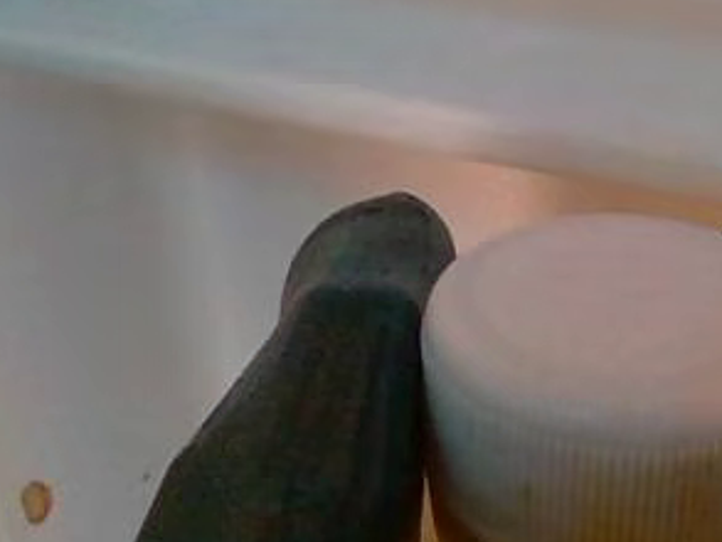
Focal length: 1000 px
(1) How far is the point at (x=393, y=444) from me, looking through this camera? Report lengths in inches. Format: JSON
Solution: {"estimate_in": 2.5}
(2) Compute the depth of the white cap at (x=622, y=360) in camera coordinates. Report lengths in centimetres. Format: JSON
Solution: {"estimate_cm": 6.4}
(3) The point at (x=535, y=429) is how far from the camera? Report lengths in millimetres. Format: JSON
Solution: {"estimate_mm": 62}
